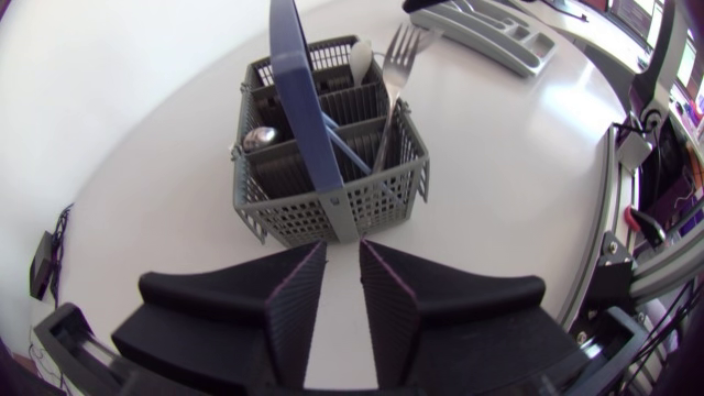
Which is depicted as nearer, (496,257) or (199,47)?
(496,257)

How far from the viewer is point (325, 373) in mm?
193

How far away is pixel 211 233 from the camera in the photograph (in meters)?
0.30

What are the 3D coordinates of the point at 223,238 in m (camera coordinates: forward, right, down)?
(0.291, -0.152, 0.076)

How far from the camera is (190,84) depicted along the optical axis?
0.55 m

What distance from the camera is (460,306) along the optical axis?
35 mm

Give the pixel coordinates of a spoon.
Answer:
(360, 57)

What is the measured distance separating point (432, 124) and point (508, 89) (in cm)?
19.6

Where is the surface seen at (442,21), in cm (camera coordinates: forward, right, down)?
(44.0, 22.4, -35.0)

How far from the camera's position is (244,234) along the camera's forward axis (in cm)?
29.0

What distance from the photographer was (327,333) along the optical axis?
21.6 cm

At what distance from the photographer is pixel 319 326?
222mm

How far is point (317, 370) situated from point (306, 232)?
14.5 centimetres

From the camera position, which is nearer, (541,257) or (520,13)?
(541,257)

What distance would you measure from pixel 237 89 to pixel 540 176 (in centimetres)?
57.2

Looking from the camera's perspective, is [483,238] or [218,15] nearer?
[483,238]

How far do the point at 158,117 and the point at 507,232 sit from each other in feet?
2.43

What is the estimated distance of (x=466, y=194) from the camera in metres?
0.27

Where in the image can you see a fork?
(402, 50)
